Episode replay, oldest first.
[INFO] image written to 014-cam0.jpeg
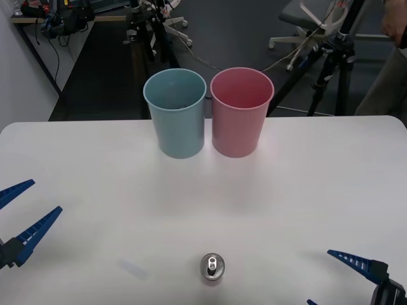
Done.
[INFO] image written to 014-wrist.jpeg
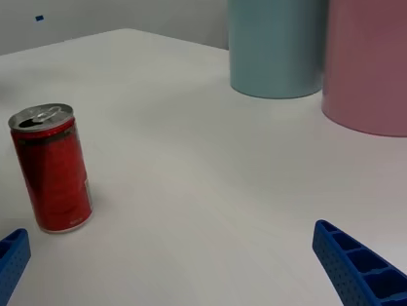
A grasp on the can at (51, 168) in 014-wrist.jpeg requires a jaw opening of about 0.05m.
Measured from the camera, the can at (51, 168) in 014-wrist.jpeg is 0.30m away.
